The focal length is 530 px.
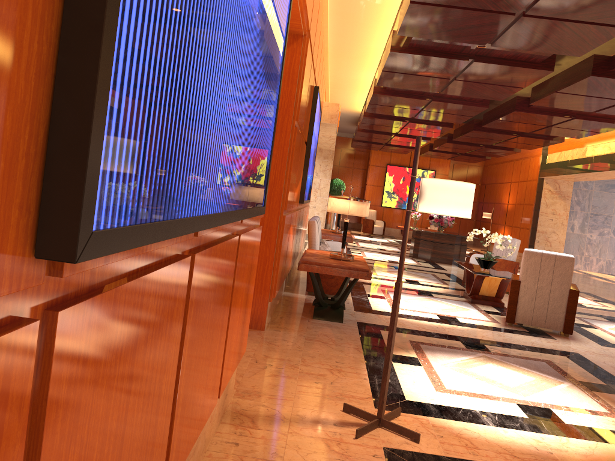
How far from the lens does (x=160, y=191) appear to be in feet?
3.33

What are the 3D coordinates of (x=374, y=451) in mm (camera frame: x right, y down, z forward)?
(342, 1238, 2716)

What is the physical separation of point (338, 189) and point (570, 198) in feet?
24.7

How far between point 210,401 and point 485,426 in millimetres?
1896

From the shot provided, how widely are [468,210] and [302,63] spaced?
2403mm

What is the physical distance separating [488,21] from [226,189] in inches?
189

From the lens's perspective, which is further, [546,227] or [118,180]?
[546,227]

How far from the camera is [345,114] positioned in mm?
18553

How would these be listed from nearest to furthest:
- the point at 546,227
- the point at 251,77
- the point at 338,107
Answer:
the point at 251,77 → the point at 338,107 → the point at 546,227

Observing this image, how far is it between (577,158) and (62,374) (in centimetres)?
1592

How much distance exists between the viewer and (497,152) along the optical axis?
16221 mm

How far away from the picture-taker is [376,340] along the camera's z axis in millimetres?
4914

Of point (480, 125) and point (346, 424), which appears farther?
point (480, 125)

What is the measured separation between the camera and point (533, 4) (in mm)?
4988

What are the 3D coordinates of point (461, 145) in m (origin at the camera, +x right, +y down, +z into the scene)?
(4.57, -1.89, 15.79)

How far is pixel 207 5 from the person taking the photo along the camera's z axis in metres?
1.17

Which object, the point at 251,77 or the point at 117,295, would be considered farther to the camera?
the point at 251,77

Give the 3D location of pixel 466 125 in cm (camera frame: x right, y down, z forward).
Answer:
(403, -212, 1350)

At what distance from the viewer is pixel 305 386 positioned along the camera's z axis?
351 centimetres

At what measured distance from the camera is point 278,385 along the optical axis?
3.47 metres

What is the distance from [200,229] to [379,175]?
2053 cm

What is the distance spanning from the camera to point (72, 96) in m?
0.69

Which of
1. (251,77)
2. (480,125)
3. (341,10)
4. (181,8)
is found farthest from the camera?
(480,125)
